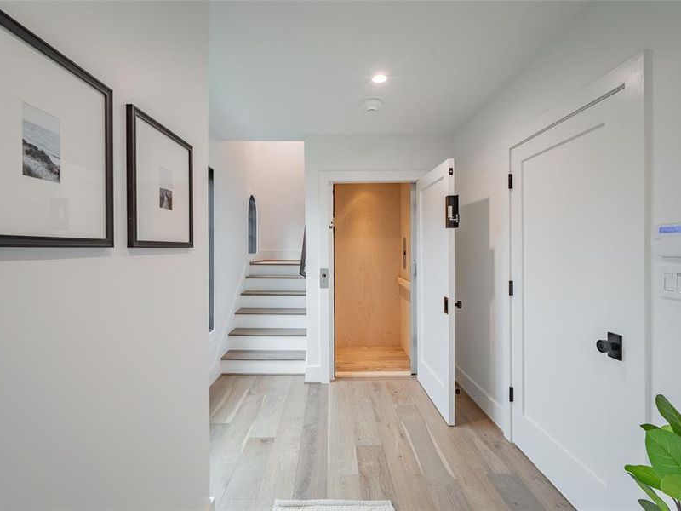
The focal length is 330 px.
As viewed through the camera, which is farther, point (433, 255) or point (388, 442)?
point (433, 255)

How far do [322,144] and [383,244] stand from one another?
5.81 ft

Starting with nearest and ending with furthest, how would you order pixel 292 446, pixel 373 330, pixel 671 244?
pixel 671 244
pixel 292 446
pixel 373 330

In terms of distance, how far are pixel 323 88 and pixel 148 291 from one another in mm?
1846

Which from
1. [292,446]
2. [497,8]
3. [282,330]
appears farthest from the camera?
[282,330]

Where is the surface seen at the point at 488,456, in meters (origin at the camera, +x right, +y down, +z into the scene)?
(0.91, 1.24, 2.08)

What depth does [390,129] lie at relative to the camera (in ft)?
10.1

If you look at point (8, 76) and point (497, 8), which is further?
point (497, 8)

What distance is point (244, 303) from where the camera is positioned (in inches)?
159

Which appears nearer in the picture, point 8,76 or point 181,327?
point 8,76

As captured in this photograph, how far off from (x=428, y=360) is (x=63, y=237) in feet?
9.38

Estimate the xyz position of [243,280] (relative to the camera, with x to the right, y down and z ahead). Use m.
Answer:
(-1.25, 0.32, 4.27)

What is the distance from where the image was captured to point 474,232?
2.78 metres

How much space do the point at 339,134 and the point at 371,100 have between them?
804 mm

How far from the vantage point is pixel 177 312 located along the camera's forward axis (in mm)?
1183

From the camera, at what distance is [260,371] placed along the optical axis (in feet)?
11.1

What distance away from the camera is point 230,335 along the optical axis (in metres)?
3.57

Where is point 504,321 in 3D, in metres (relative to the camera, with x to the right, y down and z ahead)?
(1.11, 0.45, 2.28)

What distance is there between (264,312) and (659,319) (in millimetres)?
3317

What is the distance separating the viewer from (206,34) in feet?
4.60

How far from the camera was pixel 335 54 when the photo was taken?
1882mm

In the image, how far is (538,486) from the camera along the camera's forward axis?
1.82 m

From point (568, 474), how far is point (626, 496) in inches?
14.3
